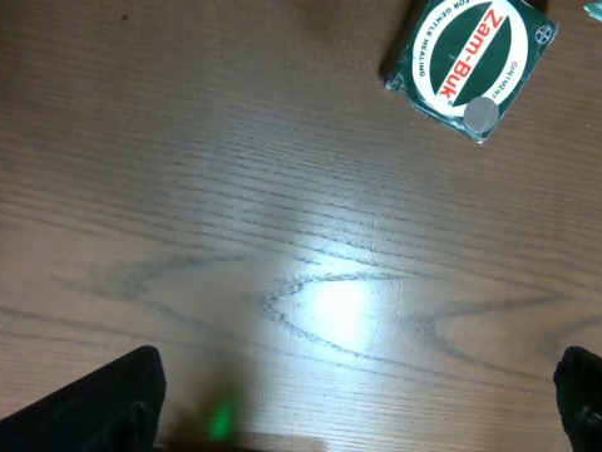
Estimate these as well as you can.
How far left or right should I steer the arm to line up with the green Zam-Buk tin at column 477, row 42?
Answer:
56 millimeters to the right, roughly.
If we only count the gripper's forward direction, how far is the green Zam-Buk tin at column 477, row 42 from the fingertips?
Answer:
134 millimeters ahead.
